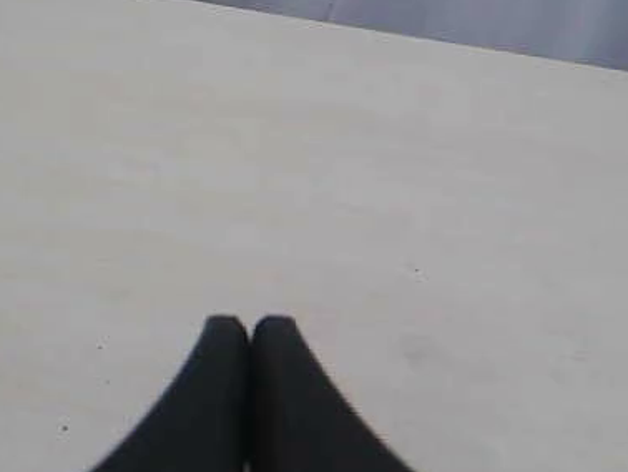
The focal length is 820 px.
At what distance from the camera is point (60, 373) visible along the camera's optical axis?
1.138 ft

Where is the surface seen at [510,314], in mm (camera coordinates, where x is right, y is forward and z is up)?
(100, 443, -40)

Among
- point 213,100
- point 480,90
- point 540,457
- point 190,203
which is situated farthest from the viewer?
point 480,90

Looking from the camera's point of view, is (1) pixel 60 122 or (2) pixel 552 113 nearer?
(1) pixel 60 122

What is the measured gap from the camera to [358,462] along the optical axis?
8.1cm

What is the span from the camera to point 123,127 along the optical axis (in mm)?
495

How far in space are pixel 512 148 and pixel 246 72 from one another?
0.624ft

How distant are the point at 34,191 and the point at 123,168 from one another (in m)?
0.055

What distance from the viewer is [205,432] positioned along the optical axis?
85 millimetres

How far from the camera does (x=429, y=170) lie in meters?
0.530

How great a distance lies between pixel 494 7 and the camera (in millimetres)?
840

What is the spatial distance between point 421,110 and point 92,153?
241 millimetres

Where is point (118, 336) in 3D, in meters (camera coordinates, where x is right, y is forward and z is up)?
(-0.088, 0.369, -0.046)

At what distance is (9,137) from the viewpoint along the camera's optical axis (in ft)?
1.520

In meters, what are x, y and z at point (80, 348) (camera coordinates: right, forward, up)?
(-0.103, 0.359, -0.050)

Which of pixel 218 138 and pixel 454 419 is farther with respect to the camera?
pixel 218 138

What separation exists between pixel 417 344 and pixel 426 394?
0.030 meters

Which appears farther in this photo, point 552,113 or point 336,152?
point 552,113

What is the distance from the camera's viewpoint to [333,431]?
87 millimetres

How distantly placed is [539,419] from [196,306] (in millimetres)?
164

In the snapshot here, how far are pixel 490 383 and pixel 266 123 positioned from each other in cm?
22.3

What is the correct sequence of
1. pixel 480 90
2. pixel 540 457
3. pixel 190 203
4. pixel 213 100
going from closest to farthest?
1. pixel 540 457
2. pixel 190 203
3. pixel 213 100
4. pixel 480 90

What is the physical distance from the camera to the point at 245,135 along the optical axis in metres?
0.518
